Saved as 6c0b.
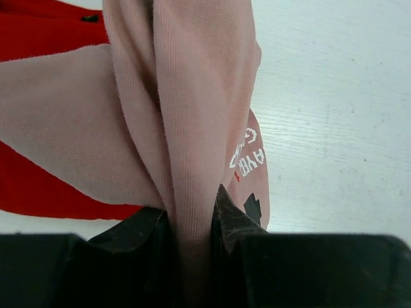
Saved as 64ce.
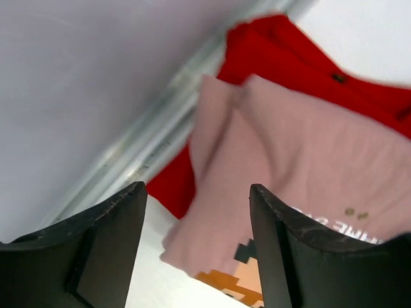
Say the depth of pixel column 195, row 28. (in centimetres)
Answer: 25.2 centimeters
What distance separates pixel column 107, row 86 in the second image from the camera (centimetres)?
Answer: 20.9 centimeters
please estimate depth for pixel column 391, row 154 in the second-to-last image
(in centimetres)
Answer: 35.1 centimeters
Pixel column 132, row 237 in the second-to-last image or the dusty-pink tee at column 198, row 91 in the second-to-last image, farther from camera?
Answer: the dusty-pink tee at column 198, row 91 in the second-to-last image
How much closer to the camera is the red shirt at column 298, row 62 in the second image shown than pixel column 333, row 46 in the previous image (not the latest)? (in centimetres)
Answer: 6.4 centimeters
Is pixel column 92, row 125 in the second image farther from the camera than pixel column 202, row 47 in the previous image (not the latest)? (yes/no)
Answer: yes
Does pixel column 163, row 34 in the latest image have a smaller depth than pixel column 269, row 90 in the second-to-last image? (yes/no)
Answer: yes
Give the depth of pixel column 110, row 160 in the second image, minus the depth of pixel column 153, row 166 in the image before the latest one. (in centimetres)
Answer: 19.4 centimeters
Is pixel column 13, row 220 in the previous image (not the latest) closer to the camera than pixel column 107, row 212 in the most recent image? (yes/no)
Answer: no
